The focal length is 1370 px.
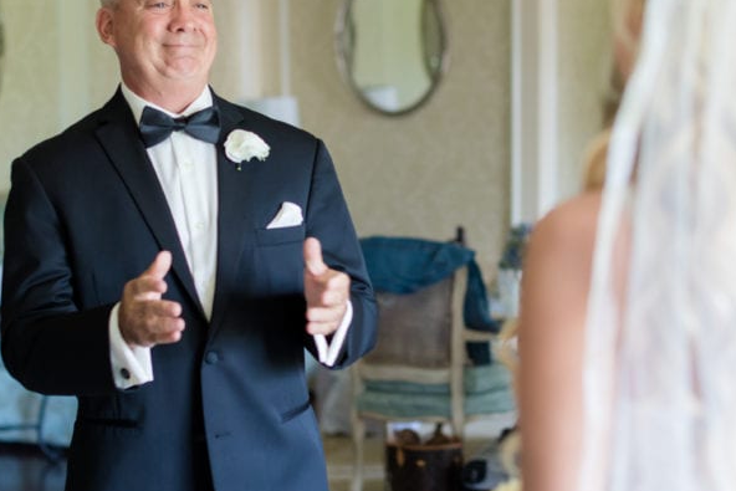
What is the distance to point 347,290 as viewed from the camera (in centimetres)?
232

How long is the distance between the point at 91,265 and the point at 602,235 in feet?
4.35

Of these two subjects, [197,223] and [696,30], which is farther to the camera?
[197,223]

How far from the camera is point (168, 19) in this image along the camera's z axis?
246cm

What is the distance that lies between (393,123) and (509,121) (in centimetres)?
77

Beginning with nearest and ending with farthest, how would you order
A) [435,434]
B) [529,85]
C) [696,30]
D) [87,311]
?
1. [696,30]
2. [87,311]
3. [435,434]
4. [529,85]

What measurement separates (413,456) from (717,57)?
4.25 metres

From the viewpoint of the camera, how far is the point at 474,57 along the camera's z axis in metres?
8.64

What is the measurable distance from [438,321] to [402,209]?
3.24 metres

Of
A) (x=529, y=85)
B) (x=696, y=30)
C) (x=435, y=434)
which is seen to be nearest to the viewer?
(x=696, y=30)

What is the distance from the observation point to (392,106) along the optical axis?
884 centimetres

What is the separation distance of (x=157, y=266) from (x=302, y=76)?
7.04 m

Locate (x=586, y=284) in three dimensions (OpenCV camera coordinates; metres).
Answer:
(0.21, 0.04, 1.33)

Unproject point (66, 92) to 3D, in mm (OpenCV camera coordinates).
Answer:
(-1687, -858, 7850)

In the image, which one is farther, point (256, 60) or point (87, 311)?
point (256, 60)

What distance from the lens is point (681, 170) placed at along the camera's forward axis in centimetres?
132

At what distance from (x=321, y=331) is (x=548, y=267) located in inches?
40.8

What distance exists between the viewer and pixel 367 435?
281 inches

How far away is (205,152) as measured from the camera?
8.28ft

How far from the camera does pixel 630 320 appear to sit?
1.33 meters

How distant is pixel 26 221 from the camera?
7.90 ft

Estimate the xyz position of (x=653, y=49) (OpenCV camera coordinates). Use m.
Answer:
(0.28, -0.19, 1.34)

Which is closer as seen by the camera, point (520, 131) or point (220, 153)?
point (220, 153)
